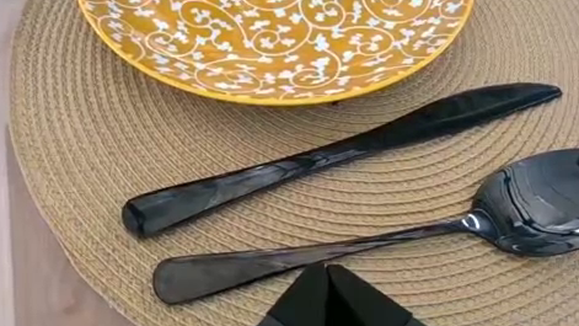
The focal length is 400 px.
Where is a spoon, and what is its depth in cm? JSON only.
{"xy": [567, 196], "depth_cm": 15.9}
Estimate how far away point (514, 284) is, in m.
0.160
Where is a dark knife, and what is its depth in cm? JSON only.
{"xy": [156, 209], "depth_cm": 16.0}
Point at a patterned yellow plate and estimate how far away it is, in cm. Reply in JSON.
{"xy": [263, 48], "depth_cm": 20.0}
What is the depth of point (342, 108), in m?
0.190
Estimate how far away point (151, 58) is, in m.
0.180
